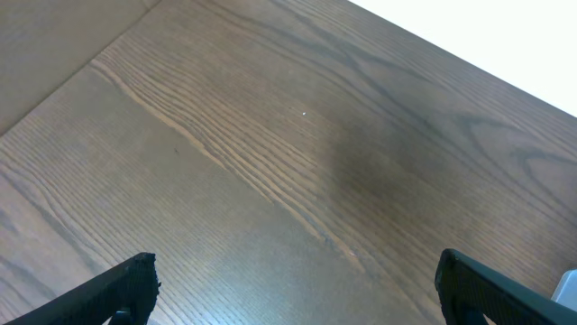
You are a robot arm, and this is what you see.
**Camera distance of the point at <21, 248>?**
365 mm

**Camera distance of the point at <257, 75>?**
451 mm

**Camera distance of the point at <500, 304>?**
68 mm

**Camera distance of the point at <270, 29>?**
483 mm

